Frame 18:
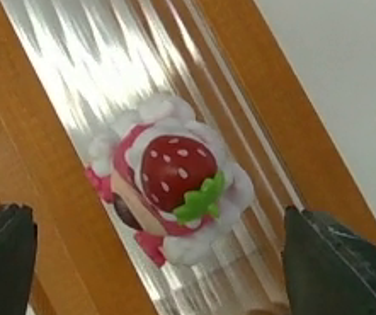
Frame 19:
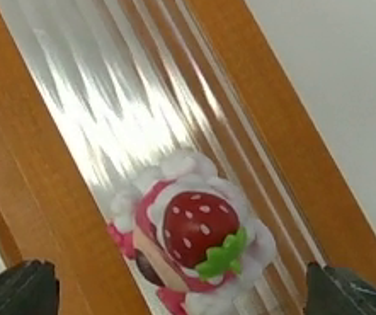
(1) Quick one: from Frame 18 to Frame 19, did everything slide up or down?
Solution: Down
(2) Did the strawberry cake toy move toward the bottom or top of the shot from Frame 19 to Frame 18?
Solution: Top
